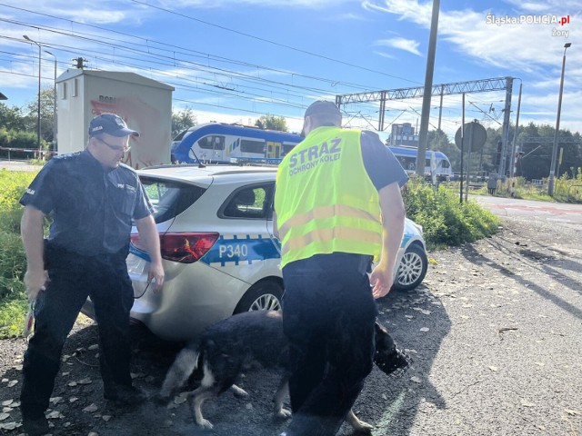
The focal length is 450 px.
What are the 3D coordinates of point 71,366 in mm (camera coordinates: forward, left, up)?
(3619, 1753, -1187)

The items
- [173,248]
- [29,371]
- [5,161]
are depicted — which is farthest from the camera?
[5,161]

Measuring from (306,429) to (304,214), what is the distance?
0.98m

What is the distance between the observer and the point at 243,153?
29250mm

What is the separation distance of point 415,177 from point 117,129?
10.9m

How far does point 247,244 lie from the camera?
3707mm

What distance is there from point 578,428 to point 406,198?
823cm

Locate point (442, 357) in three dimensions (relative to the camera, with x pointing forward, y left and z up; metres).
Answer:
(4.09, -1.37, -1.26)

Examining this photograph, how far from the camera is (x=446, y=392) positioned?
11.4 ft

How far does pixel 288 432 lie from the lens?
2.11 meters

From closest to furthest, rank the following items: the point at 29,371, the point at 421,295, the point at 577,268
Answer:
the point at 29,371
the point at 421,295
the point at 577,268

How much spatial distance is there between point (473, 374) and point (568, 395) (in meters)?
0.68

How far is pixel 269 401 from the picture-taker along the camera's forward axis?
3.30 meters

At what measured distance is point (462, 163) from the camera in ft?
39.2

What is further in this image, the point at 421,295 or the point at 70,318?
the point at 421,295

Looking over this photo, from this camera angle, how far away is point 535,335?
4.73 metres

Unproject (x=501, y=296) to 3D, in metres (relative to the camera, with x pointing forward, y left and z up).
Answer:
(6.18, -2.87, -1.07)

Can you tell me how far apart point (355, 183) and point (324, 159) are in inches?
7.6

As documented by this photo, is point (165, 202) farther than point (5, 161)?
No

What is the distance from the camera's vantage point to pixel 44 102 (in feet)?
188

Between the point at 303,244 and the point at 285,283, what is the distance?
0.24m

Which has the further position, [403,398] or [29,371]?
[403,398]

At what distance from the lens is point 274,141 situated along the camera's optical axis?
101 feet
